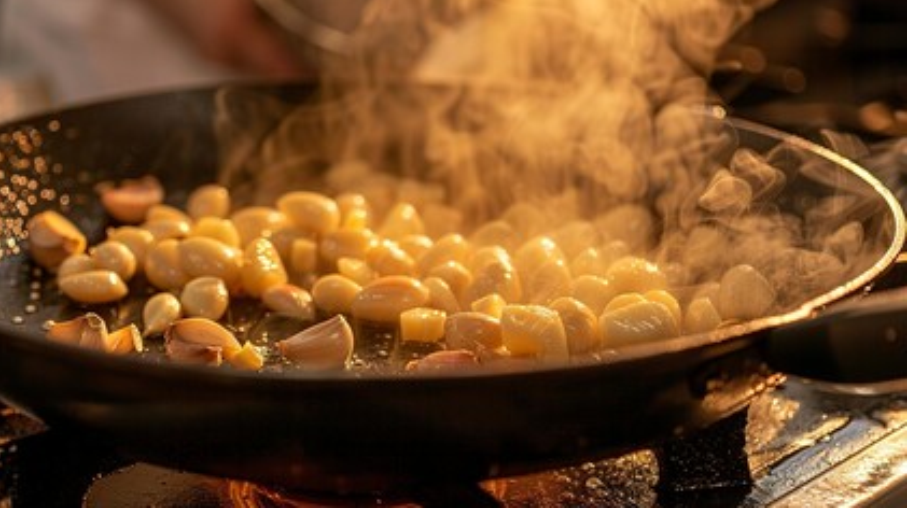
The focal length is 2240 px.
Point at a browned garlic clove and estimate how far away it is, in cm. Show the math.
Position in the image: (322, 345)
Endpoints: (283, 354), (352, 336)
Size in pixels = sqrt((352 - 283)^2 + (354 - 336)^2) = 71 px
Physical size ≈ 2.5 cm
Depth = focal length * physical size / size in pixels = 2240 * 2.5 / 71 = 78.9 cm
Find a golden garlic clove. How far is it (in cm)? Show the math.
Position in the image: (203, 334)
Endpoints: (169, 326), (242, 345)
Size in pixels = sqrt((242 - 169)^2 + (345 - 326)^2) = 75 px
Physical size ≈ 2.6 cm
Depth = focal length * physical size / size in pixels = 2240 * 2.6 / 75 = 77.7 cm
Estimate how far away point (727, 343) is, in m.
0.673
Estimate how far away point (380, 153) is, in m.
0.998
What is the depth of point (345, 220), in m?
0.933
